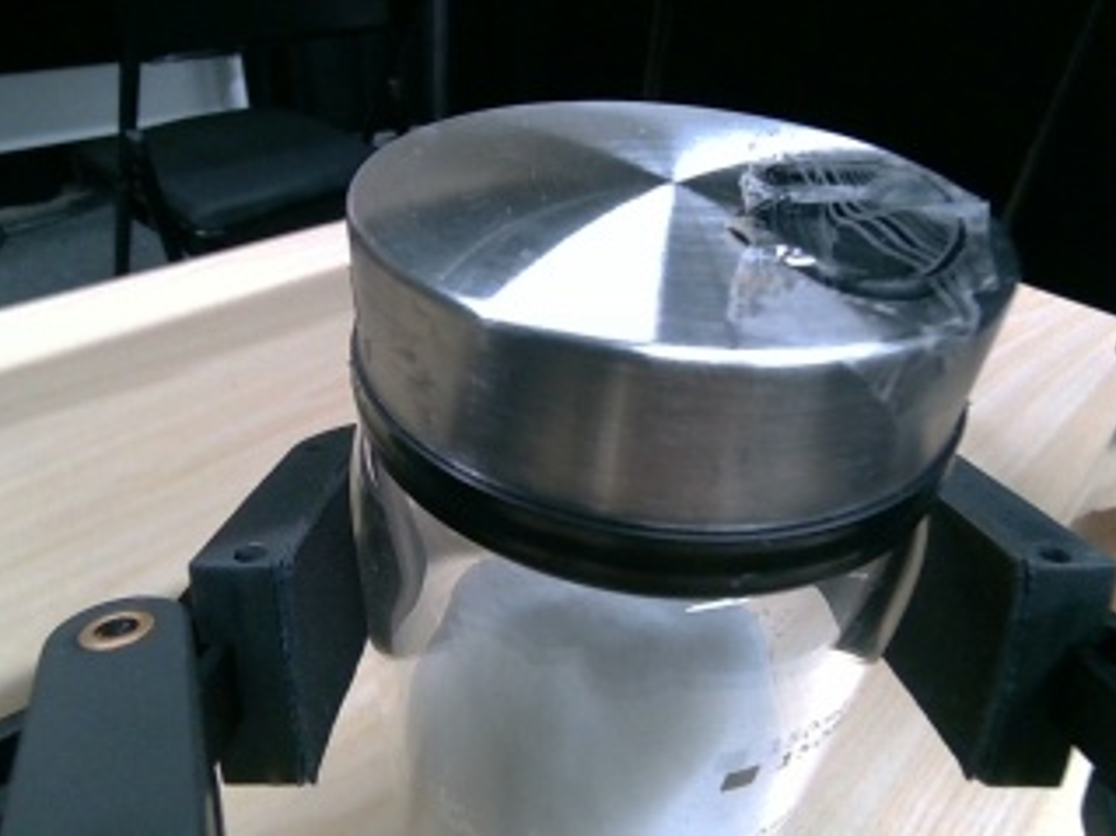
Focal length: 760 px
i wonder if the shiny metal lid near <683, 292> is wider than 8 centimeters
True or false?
false
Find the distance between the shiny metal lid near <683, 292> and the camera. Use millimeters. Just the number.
54
